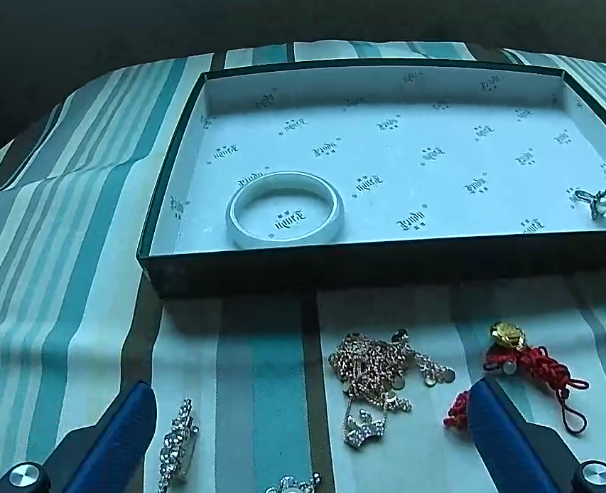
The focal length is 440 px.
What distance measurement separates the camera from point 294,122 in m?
0.339

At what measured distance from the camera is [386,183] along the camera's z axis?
280 millimetres

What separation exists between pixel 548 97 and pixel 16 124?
93.0cm

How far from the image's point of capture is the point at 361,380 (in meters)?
0.184

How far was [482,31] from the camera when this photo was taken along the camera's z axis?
0.703 m

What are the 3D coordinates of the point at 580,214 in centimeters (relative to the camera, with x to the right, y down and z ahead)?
(18.6, -2.4, 25.1)

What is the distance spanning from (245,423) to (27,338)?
0.139 metres

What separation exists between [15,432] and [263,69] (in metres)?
0.318

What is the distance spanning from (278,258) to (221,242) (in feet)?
0.207

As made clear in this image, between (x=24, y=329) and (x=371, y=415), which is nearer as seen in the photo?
(x=371, y=415)

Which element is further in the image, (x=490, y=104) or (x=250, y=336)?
(x=490, y=104)

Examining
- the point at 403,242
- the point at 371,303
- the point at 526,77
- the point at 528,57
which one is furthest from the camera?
the point at 528,57

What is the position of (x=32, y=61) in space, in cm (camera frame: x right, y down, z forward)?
(-52.0, -36.2, 67.0)

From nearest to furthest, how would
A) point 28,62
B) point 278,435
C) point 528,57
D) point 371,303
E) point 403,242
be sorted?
1. point 278,435
2. point 403,242
3. point 371,303
4. point 528,57
5. point 28,62

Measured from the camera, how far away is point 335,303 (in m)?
0.219

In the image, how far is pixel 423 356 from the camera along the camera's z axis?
0.192 m

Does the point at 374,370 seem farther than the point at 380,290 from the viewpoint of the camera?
No

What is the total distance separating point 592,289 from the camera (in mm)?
211

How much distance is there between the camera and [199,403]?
0.609 feet

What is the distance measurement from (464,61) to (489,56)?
17.6cm

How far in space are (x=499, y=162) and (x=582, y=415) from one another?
0.632 feet

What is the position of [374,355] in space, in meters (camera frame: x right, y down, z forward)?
(0.032, 0.049, 0.191)

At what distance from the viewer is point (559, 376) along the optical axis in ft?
0.551
